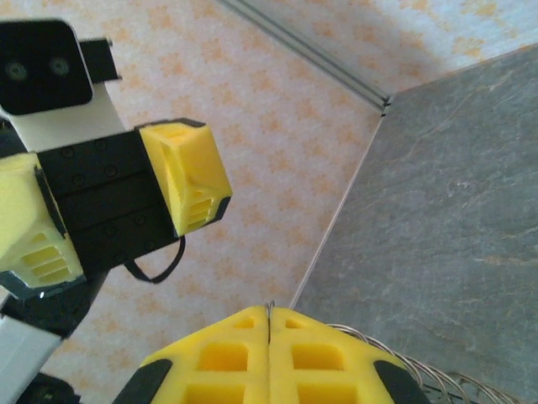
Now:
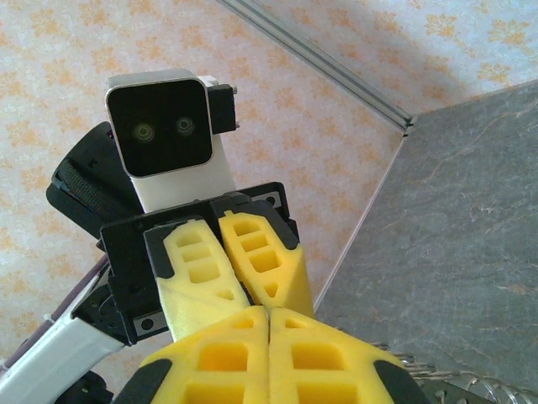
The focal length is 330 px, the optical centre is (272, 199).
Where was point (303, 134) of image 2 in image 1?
[280, 117]
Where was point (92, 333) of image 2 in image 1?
moved
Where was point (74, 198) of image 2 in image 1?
moved
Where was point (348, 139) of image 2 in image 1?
[326, 121]
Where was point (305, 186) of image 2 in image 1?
[285, 170]
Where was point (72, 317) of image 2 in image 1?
moved
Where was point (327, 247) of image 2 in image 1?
[309, 231]
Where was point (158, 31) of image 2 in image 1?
[123, 12]
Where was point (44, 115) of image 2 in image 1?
hidden
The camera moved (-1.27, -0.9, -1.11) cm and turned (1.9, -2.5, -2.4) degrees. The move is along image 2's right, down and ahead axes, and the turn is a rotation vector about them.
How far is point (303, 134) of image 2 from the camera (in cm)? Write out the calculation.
Same point in image 1: (280, 117)
Lens distortion: small
With the camera's turn undone = (280, 117) rotated by (-1.9, 2.5, 2.4) degrees = (297, 129)
Shift in x = 297 - 303 = -6 px, too small to triangulate
Estimated depth ≈ 79.0 cm
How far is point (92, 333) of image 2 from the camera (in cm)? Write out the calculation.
Same point in image 1: it moved, so can't triangulate
Estimated depth ≈ 27.3 cm
